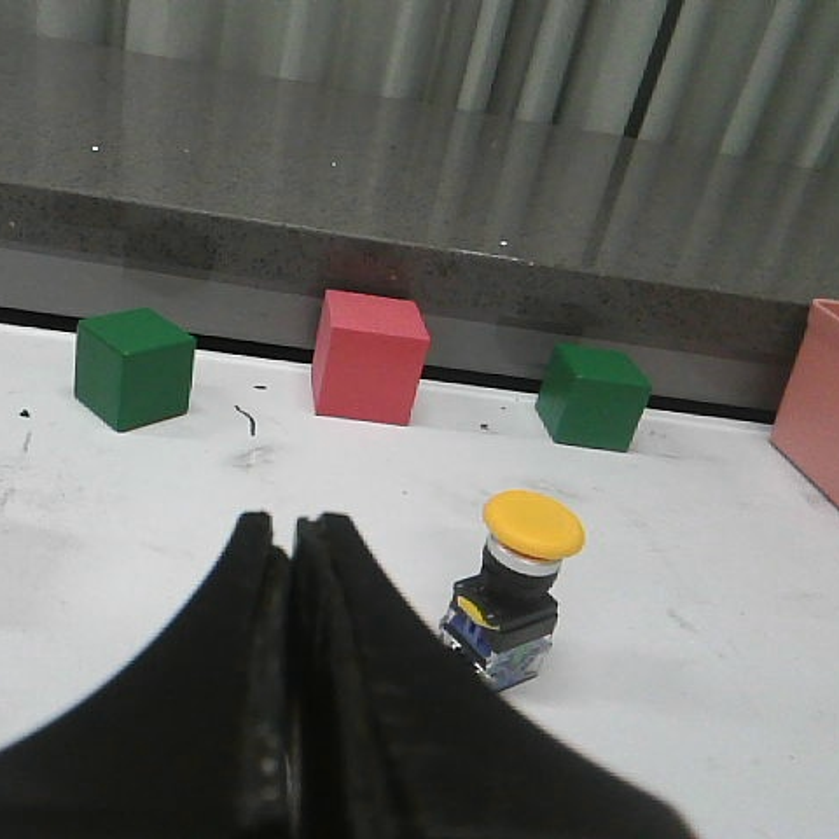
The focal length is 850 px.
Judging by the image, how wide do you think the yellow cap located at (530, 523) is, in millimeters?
38 mm.
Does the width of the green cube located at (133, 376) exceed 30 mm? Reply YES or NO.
YES.
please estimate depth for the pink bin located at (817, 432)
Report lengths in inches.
21.6 in.
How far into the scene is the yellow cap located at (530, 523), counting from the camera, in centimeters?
32.5 cm.
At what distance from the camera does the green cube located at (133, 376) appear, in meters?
0.461 m.
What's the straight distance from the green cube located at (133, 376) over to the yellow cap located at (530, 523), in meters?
0.230 m.
